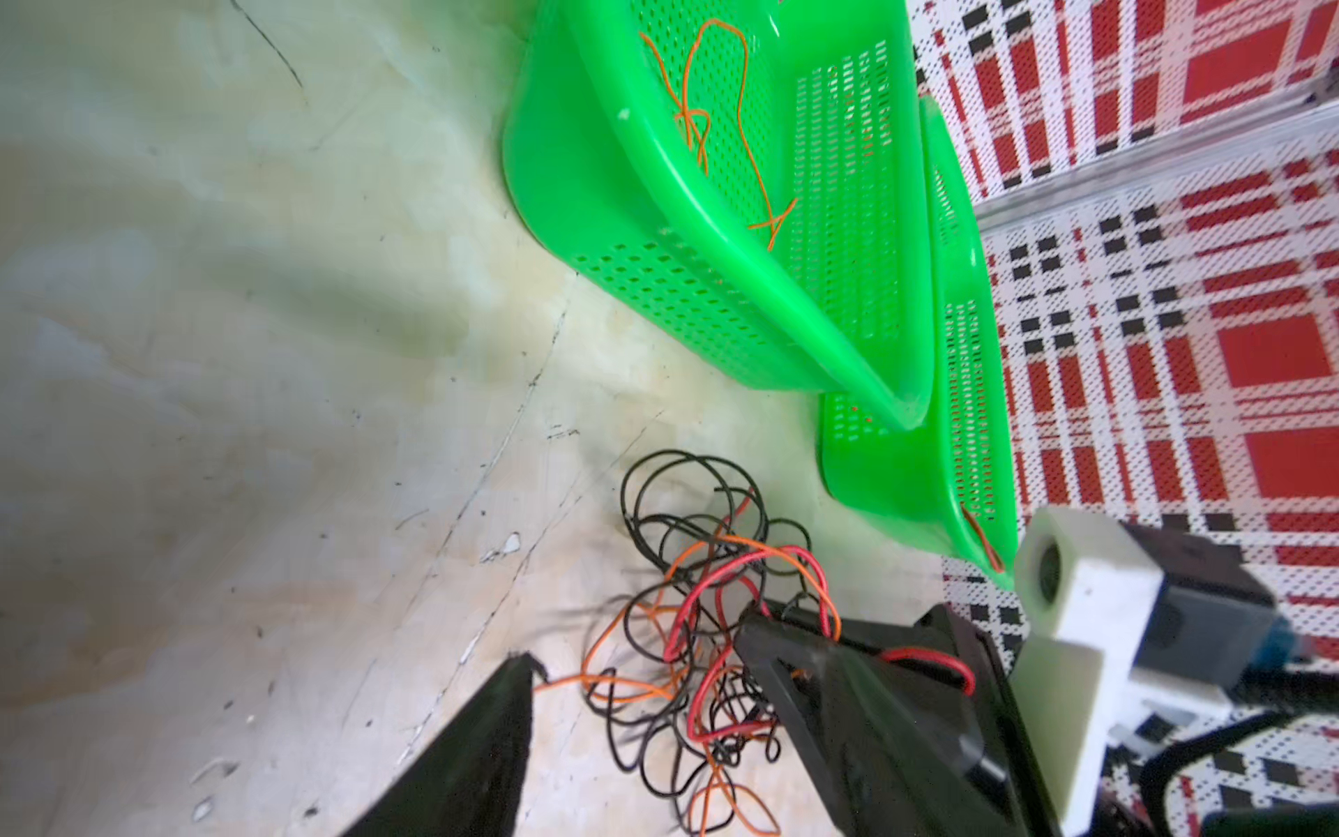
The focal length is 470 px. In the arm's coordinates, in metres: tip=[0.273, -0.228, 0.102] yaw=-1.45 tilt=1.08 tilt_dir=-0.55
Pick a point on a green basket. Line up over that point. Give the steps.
Green basket: pixel (816, 315)
Going straight down, the gripper lands at: (463, 638)
Gap right in the picture ≈ 0.055 m
Gap up in the picture ≈ 0.094 m
Picture right, in the arm's axes = (cos(yaw), sin(yaw)) = (cos(-1.45), sin(-1.45)) = (0.121, -0.993)
Picture up, in the arm's axes = (-sin(yaw), cos(yaw)) = (0.993, 0.121)
Move = gap right × picture right + gap up × picture up = 0.055 × (0.121, -0.993) + 0.094 × (0.993, 0.121) = (0.100, -0.043) m
Target = tip + move = (0.273, -0.228) + (0.100, -0.043) = (0.373, -0.271) m
Length of the move = √(0.100² + (-0.043)²) = 0.109 m
Lined up to begin with (within 0.02 m)? 0.109 ≥ 0.02, so no
